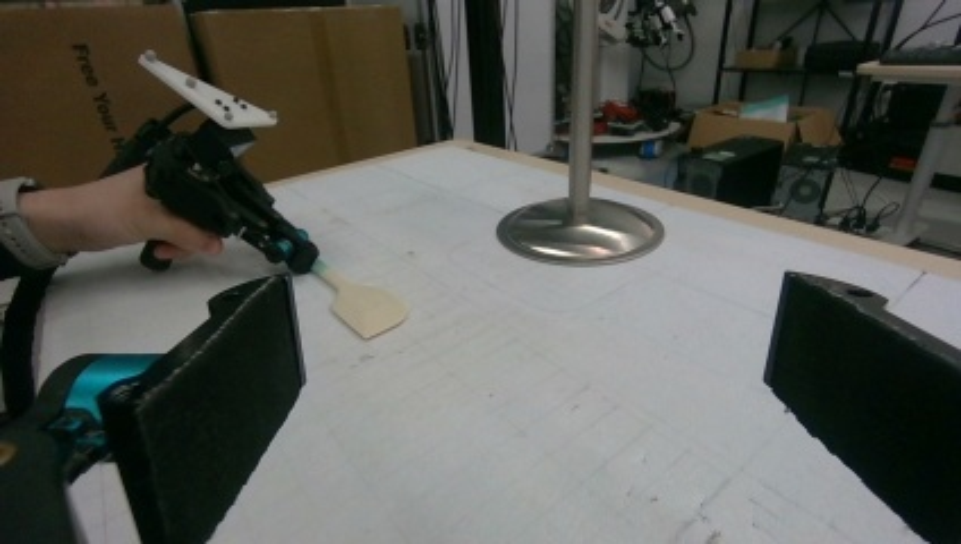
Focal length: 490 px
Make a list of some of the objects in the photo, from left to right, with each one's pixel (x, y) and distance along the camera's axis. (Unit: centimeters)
cardboard box: [75, 89], 133.6 cm
cardboard box: [336, 80], 168.4 cm
metal pole stand: [574, 230], 42.6 cm
black computer tower: [742, 171], 163.6 cm
cardboard box: [774, 57], 279.2 cm
black computer tower: [808, 171], 165.3 cm
cardboard box: [814, 125], 229.1 cm

